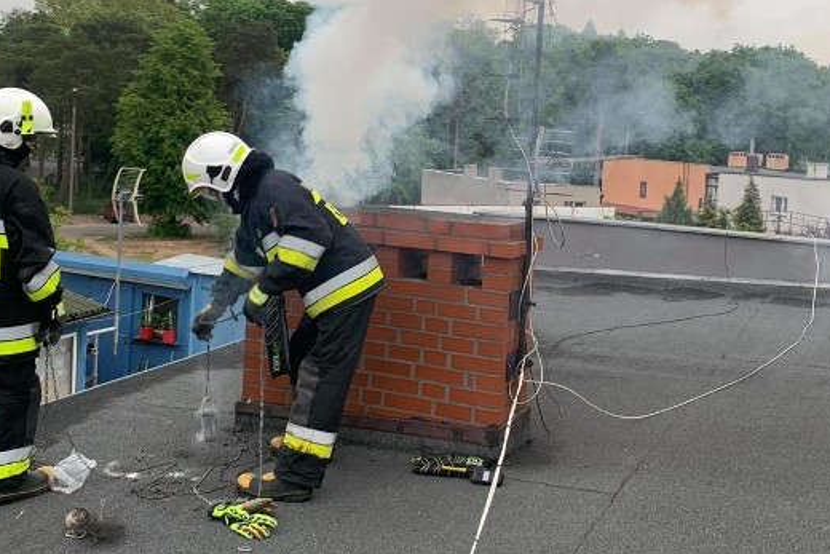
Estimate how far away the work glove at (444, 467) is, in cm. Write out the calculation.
Edges: (410, 463), (487, 470)
Actual size ~ 35.9 cm
Size in the image = sqrt((487 - 410)**2 + (470 - 463)**2) = 77 px
Focal length ~ 950 px
Depth = focal length * actual size / size in the image = 950 * 35.9 / 77 = 442.9 cm
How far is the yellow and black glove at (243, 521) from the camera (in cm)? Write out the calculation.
Edges: (208, 515), (277, 521)
Actual size ~ 27.7 cm
Size in the image = sqrt((277 - 208)**2 + (521 - 515)**2) = 69 px
Depth = focal length * actual size / size in the image = 950 * 27.7 / 69 = 381.4 cm
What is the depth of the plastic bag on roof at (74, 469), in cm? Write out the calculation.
Edges: (80, 452), (53, 491)
Actual size ~ 21.4 cm
Size in the image = sqrt((80 - 53)**2 + (491 - 452)**2) = 47 px
Depth = focal length * actual size / size in the image = 950 * 21.4 / 47 = 432.6 cm
